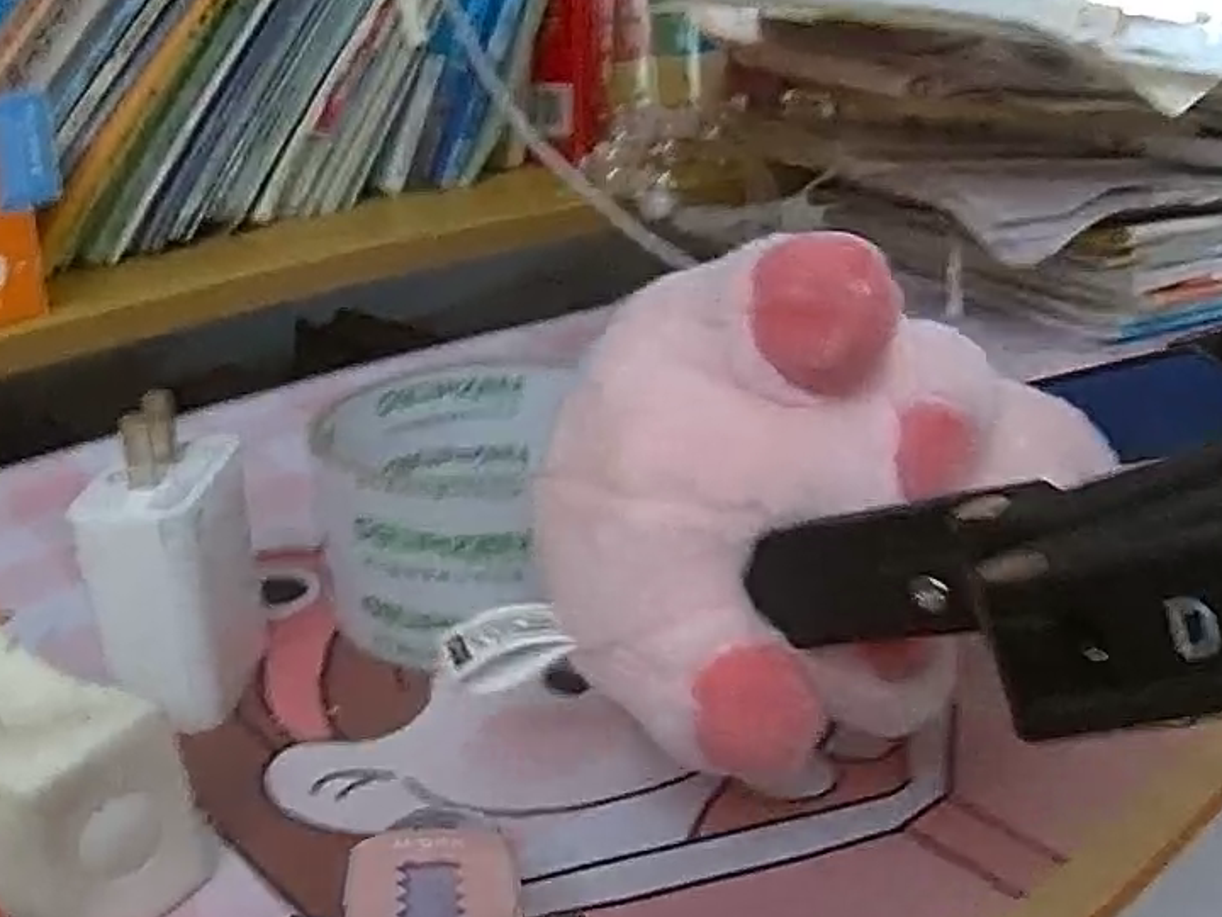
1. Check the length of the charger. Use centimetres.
7.1
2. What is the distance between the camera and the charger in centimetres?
24.4
